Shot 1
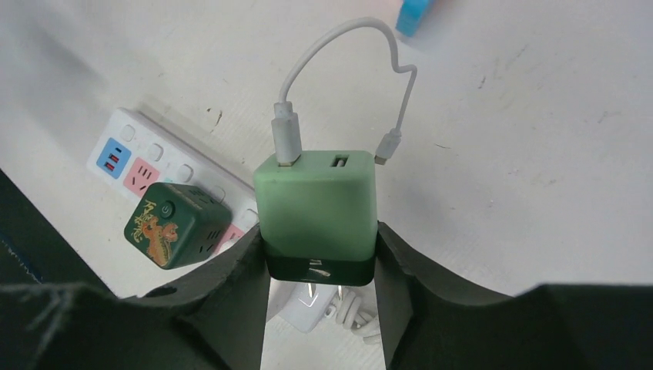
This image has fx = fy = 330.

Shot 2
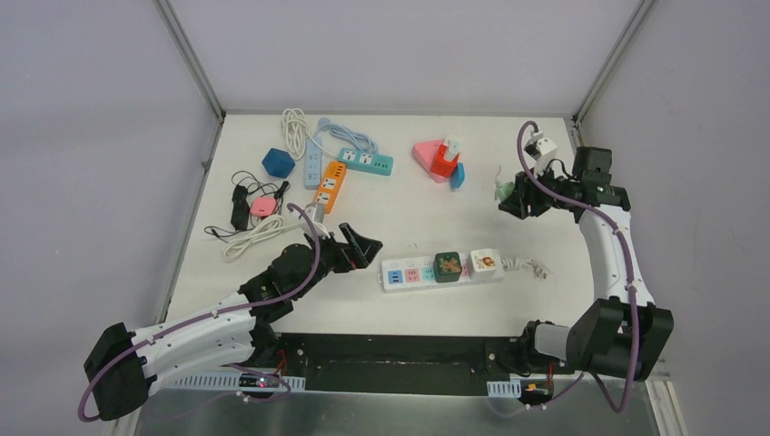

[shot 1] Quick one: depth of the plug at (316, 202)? Roughly 0.112 m.
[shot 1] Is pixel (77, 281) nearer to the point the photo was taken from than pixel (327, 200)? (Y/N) N.
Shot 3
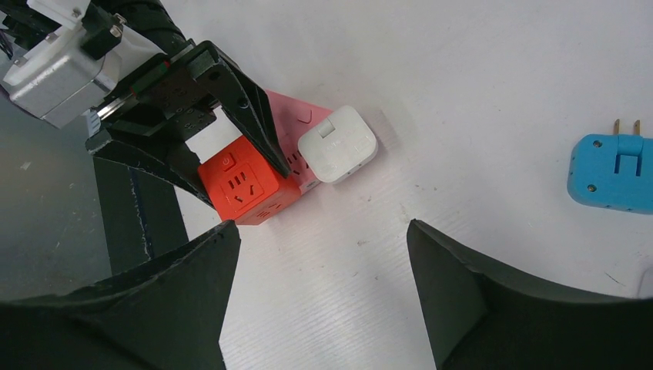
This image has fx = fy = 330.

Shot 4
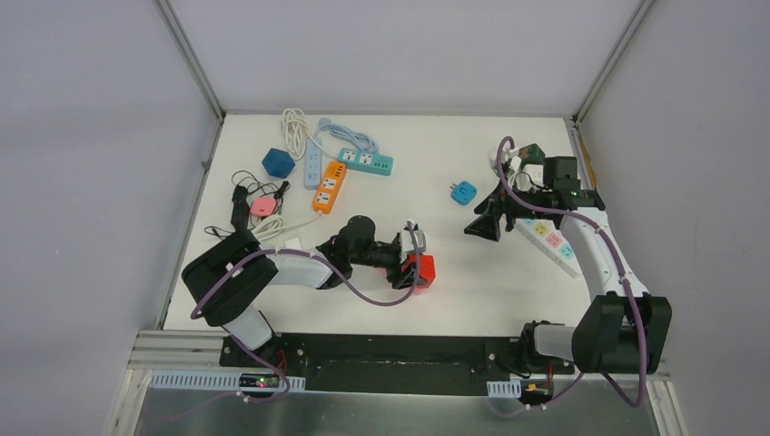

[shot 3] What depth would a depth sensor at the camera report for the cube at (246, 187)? Roughly 0.280 m.
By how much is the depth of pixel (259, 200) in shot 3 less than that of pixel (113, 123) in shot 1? 0.075 m.
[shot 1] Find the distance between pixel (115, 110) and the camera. Roughly 0.353 m.
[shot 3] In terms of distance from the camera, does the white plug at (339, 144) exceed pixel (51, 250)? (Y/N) N.
